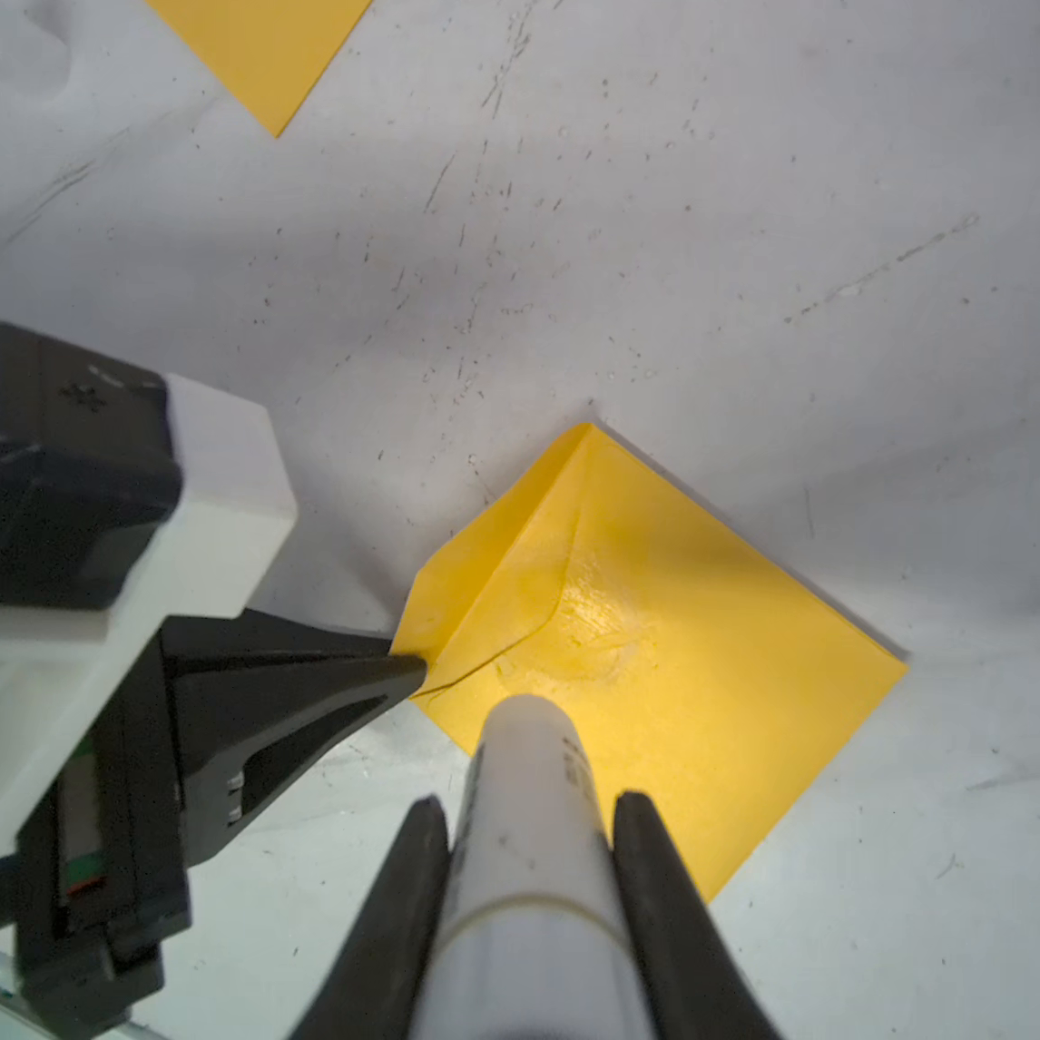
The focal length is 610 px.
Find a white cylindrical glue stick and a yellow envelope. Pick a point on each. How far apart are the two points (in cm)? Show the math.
White cylindrical glue stick: at (532, 969), depth ≈ 6.0 cm
Yellow envelope: at (599, 599), depth ≈ 19.7 cm
Offset in the image plane ≈ 2.5 cm
Depth offset = 19.7 - 6.0 = 13.7 cm
Total distance = √(offset in the image plane² + depth offset²) = √(2.5² + 13.7²) = 13.9 cm
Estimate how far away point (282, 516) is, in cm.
10.7
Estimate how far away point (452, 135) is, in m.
0.21
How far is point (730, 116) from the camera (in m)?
0.18
